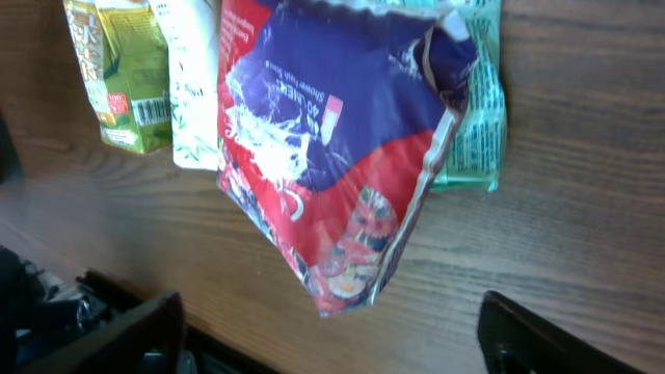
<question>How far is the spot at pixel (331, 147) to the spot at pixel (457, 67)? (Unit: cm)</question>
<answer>~5.1 cm.</answer>
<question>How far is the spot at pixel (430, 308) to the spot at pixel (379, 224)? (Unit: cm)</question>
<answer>~14.0 cm.</answer>
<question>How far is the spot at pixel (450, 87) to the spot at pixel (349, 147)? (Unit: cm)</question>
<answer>~4.1 cm.</answer>
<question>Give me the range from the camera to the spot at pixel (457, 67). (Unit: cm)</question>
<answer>~11.5 cm.</answer>
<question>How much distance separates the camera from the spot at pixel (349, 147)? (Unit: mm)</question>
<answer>~115 mm.</answer>
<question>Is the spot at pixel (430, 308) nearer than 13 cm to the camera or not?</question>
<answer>No.</answer>
